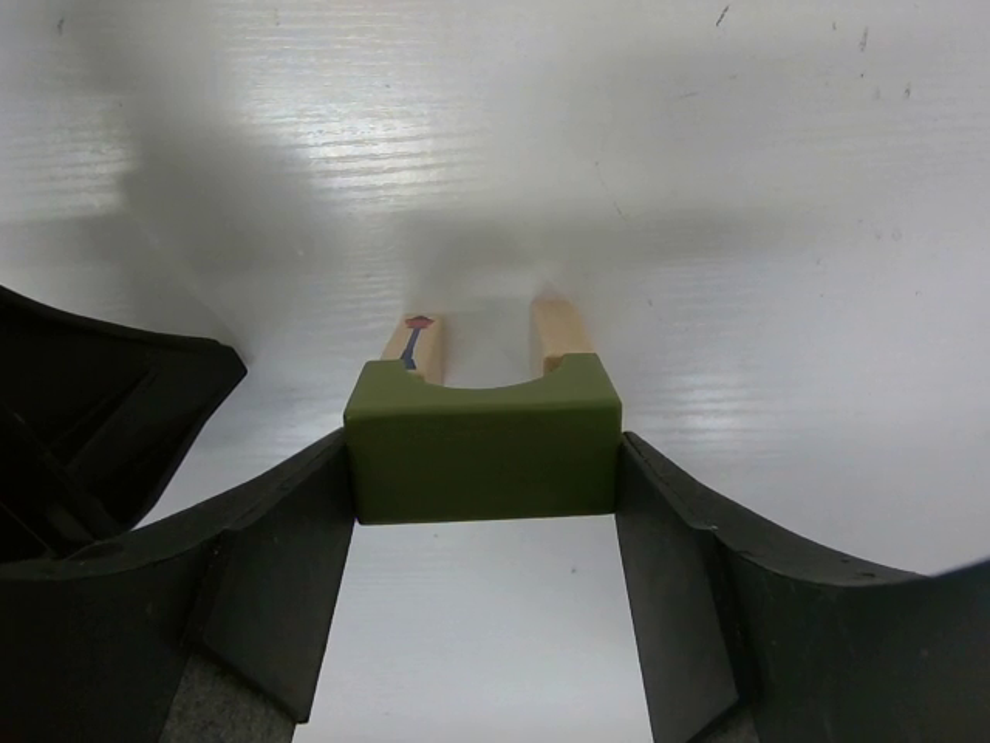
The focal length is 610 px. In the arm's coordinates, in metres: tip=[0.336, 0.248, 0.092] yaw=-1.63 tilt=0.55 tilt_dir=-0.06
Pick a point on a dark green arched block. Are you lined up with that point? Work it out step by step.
Dark green arched block: pixel (464, 426)
Where the gripper would land: (484, 445)
Error right in the image ≈ -0.004 m
Error up in the image ≈ 0.012 m
Image right, in the arm's axes = (cos(yaw), sin(yaw)) = (cos(-1.63), sin(-1.63)) = (-0.059, -0.998)
Image up, in the arm's axes = (-sin(yaw), cos(yaw)) = (0.998, -0.059)
Move = error right × image right + error up × image up = -0.004 × (-0.059, -0.998) + 0.012 × (0.998, -0.059) = (0.012, 0.003) m
Target = tip + move = (0.336, 0.248) + (0.012, 0.003) = (0.348, 0.251) m
Distance to move = √(0.012² + 0.003²) = 0.012 m
Lined up (within 0.02 m)? 0.012 < 0.02, so yes
